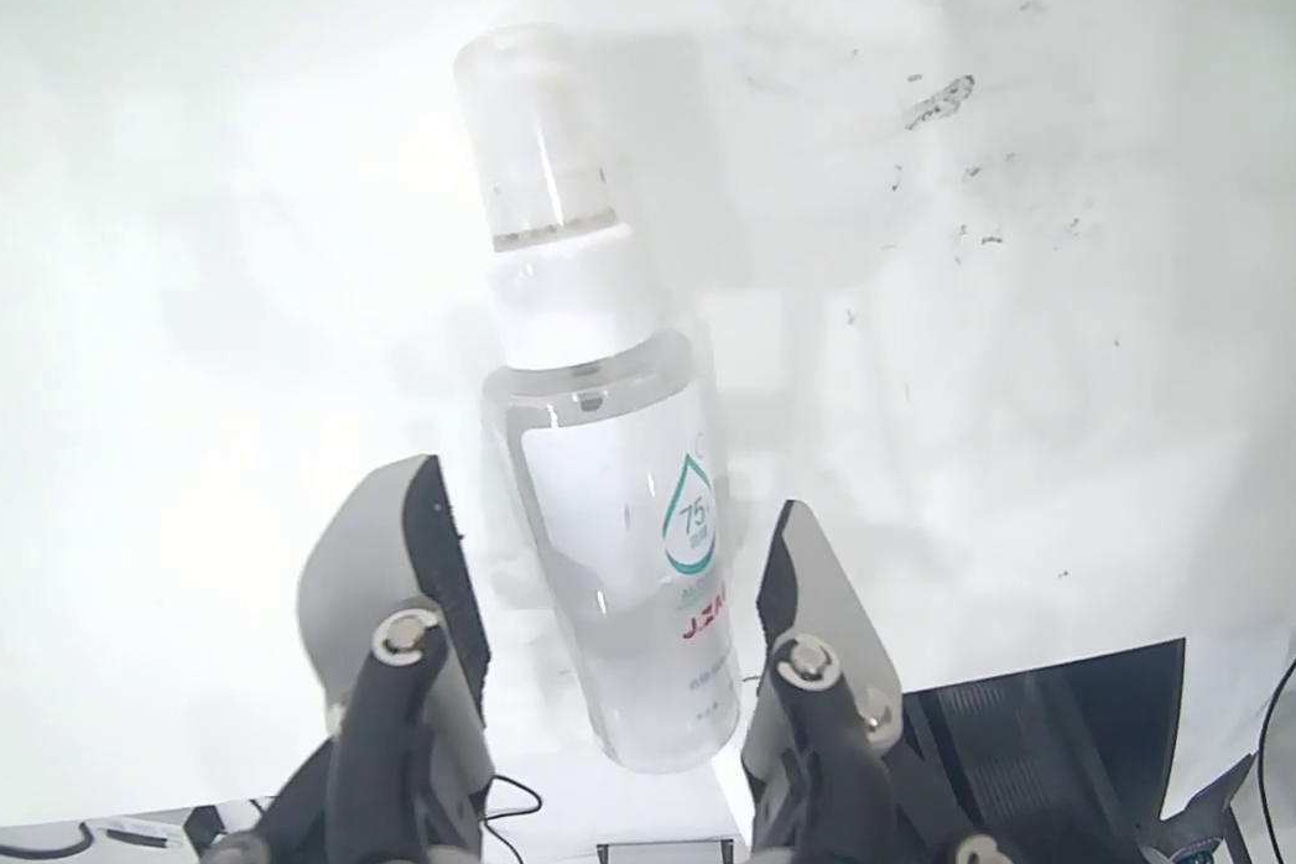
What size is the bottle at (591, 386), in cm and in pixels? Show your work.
Actual span ≈ 14.5 cm
Opposite edges: (476, 40), (714, 753)
Span in the image = √((714 - 476)² + (753 - 40)²) = 752 px
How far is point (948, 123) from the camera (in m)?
0.103
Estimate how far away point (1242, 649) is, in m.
0.502
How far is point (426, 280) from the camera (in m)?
0.120
